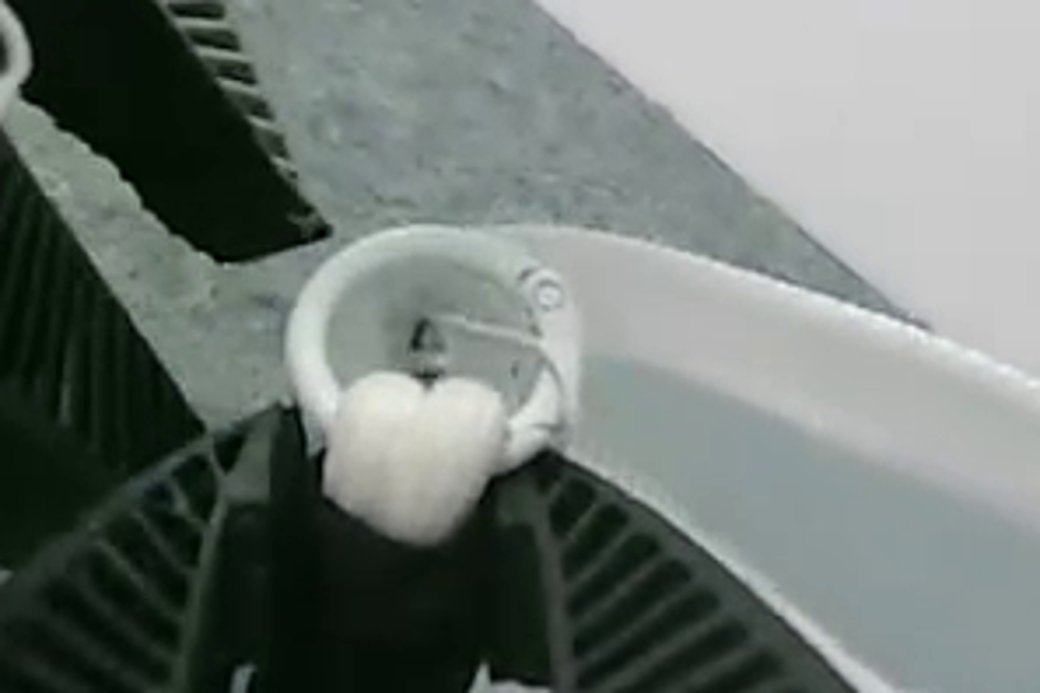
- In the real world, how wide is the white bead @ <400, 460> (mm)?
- The white bead @ <400, 460> measures 13 millimetres across.
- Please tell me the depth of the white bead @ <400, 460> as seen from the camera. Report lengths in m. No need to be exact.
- The white bead @ <400, 460> sits 0.12 metres from the camera.
